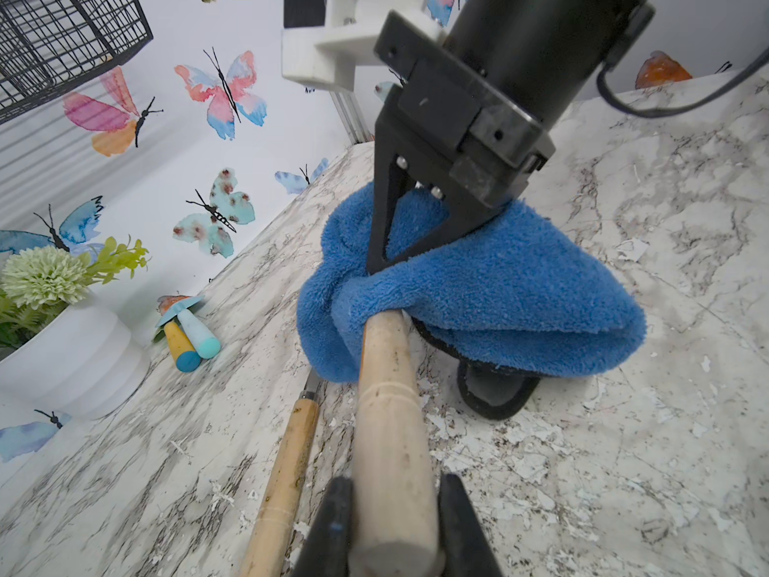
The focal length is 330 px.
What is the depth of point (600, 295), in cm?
13.4
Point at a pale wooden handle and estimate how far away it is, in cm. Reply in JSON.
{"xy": [396, 557], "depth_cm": 6.4}
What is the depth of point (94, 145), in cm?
44.9
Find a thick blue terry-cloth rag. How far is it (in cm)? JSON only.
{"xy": [508, 293], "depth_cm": 14.4}
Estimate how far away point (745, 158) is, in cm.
27.7
